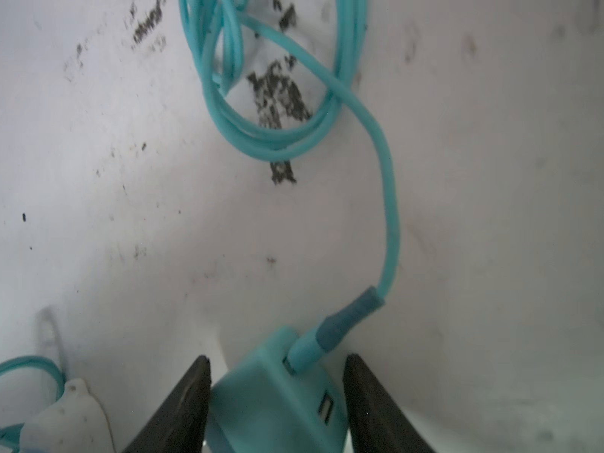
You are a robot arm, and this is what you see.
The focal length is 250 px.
The picture puts pixel (178, 32) at a depth of 11.7cm.
The picture puts pixel (541, 79) at a depth of 7.6cm.
The picture puts pixel (272, 246) at a depth of 10.8cm.
The picture puts pixel (508, 214) at a depth of 8.0cm.
The picture puts pixel (18, 105) at a depth of 17.5cm.
The picture puts pixel (206, 82) at a depth of 10.0cm.
